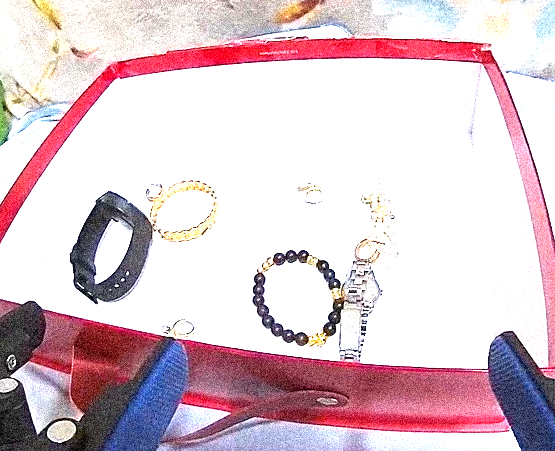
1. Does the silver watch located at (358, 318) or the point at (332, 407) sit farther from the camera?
silver watch located at (358, 318)
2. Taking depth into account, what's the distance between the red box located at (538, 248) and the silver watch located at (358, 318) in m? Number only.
0.107
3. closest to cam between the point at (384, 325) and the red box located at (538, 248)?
red box located at (538, 248)
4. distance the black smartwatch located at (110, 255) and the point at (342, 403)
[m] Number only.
0.218
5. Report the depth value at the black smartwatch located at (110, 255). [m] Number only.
0.320
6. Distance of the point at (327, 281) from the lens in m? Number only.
0.271
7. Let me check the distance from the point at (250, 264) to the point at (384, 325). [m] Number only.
0.099
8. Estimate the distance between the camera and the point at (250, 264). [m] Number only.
0.292
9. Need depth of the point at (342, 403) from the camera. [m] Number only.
0.183
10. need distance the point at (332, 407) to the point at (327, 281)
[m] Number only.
0.097
